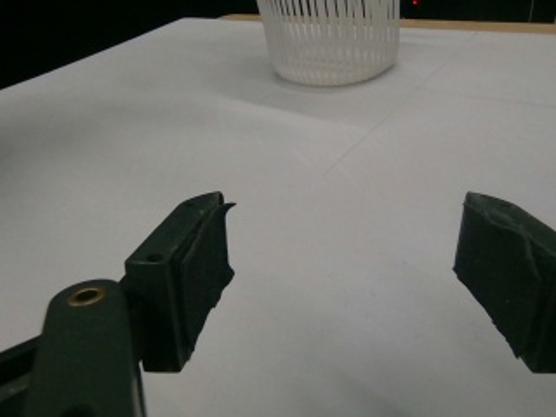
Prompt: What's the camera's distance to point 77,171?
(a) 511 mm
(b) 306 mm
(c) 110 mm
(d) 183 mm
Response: b

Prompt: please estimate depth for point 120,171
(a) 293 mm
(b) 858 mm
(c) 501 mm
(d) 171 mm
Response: a

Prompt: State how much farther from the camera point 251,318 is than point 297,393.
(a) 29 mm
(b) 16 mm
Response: a

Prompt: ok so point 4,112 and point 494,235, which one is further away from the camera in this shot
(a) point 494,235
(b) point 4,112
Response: b

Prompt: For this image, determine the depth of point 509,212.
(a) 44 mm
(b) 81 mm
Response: b

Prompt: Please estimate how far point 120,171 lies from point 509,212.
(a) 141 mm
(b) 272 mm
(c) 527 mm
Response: b

